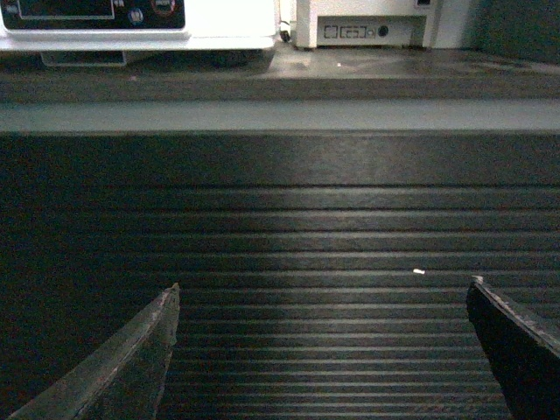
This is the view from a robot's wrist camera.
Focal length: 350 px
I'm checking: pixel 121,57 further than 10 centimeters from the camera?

Yep

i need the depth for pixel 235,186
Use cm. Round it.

28 centimeters

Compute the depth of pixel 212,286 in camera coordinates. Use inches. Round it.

13 inches

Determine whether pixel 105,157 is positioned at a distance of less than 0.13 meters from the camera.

Nope

